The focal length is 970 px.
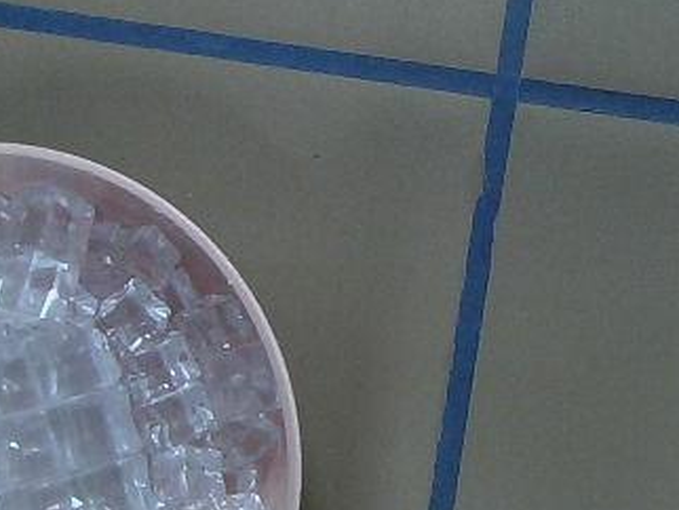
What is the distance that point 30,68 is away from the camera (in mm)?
419

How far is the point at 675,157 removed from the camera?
37.8 centimetres

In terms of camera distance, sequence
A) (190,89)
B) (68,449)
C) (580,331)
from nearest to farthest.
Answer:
(68,449) < (580,331) < (190,89)

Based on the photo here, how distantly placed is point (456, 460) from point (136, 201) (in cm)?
16.2

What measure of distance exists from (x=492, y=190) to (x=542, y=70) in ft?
0.175

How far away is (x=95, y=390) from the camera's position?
34.9 cm

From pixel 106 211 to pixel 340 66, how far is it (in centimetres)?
11.1

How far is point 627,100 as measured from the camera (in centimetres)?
38.2

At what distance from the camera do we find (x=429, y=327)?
0.391m

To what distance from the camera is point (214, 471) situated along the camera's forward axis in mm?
351

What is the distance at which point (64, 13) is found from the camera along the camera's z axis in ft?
1.370

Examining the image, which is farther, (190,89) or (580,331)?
(190,89)

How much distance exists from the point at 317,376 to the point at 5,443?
115 mm

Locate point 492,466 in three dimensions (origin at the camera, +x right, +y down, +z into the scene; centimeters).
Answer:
(6.1, 8.4, 38.6)

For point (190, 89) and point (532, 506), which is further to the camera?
point (190, 89)

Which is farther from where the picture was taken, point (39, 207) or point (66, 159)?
point (39, 207)

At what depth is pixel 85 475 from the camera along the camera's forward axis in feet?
1.144

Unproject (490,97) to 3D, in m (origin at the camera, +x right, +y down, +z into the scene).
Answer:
(0.061, -0.064, 0.390)

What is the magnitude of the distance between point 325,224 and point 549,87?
10.6 centimetres

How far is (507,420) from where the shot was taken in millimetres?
386

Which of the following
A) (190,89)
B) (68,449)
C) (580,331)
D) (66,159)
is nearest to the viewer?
(66,159)

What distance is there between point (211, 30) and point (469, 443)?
198mm

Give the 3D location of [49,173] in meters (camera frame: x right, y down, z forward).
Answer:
(-0.093, -0.027, 0.331)
